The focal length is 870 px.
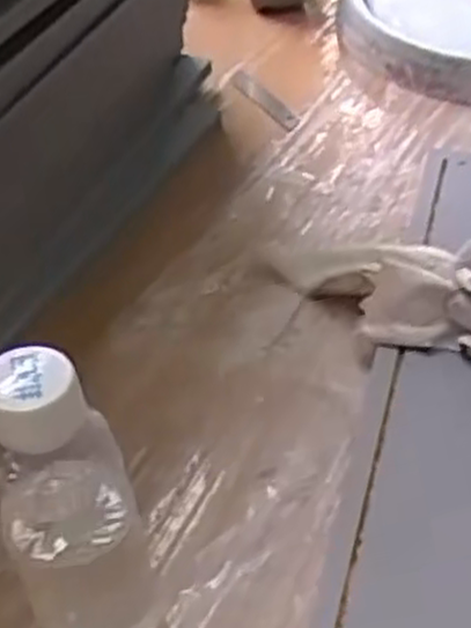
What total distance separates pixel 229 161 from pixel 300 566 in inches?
15.15

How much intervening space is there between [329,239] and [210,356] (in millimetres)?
139

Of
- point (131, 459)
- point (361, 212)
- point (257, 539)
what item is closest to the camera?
point (257, 539)

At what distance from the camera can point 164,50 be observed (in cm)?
75.6

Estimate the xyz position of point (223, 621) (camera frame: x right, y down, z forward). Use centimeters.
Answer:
(-0.6, 15.5, 42.2)

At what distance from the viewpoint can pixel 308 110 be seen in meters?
0.79

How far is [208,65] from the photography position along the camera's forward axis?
2.679 ft

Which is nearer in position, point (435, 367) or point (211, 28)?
point (435, 367)

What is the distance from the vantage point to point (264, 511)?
0.47 m

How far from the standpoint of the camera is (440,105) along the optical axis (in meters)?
0.78

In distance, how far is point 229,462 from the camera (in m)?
0.49

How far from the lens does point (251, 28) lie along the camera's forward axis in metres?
0.91

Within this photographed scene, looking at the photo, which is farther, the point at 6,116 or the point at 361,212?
the point at 361,212

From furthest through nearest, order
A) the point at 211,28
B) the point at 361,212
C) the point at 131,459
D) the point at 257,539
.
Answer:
the point at 211,28 > the point at 361,212 > the point at 131,459 > the point at 257,539

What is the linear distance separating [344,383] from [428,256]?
0.11 m

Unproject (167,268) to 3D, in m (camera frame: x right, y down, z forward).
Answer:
(-0.048, -0.030, 0.629)

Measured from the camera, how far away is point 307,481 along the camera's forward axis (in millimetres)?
481

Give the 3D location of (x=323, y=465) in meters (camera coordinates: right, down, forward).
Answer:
(0.051, 0.087, 0.489)

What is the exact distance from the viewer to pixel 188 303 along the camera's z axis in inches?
23.76

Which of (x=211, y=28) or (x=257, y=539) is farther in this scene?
(x=211, y=28)

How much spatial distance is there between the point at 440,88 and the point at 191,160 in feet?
0.76

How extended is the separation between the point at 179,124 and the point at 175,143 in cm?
3.6

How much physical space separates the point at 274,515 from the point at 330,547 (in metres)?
0.04
